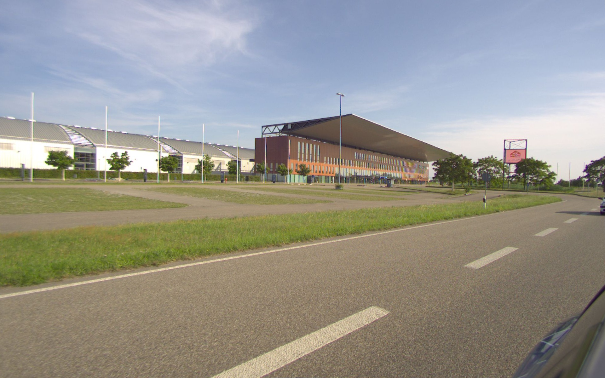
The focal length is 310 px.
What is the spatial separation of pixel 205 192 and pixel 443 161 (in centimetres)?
5761

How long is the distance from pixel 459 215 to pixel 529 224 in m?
3.35

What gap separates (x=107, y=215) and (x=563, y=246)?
64.2 ft

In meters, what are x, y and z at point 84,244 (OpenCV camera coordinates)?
(-5.05, 1.35, 7.40)

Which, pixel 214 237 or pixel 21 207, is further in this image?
pixel 21 207

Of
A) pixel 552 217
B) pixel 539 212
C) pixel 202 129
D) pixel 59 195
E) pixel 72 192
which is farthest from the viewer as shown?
pixel 202 129

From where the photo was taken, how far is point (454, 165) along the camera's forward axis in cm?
7300

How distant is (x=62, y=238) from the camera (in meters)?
8.03

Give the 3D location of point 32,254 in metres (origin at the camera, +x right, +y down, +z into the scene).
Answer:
(-4.99, 1.25, 5.88)

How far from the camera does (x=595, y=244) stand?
8.29 meters

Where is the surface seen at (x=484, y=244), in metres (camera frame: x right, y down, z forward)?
(4.77, 1.47, 8.03)

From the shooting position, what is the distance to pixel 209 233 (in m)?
8.98

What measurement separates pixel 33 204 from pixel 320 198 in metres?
25.3

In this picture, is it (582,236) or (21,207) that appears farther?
(21,207)

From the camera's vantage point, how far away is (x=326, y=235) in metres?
9.16

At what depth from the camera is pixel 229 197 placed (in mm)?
32653

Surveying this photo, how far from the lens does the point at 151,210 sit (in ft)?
65.9

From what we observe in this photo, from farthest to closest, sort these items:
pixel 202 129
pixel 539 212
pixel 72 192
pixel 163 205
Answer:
1. pixel 202 129
2. pixel 72 192
3. pixel 163 205
4. pixel 539 212

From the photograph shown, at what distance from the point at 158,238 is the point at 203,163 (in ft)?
220

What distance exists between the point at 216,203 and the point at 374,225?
17.1m

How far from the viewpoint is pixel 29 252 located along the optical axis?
20.5 feet

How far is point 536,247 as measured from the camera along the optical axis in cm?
773

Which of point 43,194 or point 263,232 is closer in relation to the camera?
point 263,232
